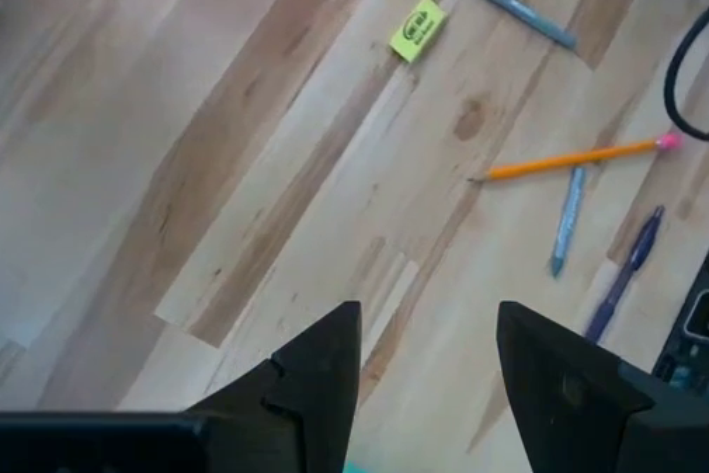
> Quick sanity check: is the yellow eraser @ (420,27) closer than 10 centimeters to the end effector tips? True or false?
false
